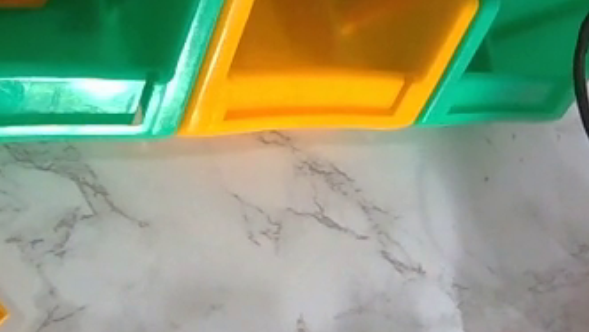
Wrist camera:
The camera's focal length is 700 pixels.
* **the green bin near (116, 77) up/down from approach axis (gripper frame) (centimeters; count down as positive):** 3.8
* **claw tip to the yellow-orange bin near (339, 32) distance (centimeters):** 25.0
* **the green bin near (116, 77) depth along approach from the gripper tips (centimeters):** 12.4
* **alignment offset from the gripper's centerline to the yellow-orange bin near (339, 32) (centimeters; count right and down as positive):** (3.7, 7.6)
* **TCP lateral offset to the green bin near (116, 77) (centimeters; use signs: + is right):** -4.7
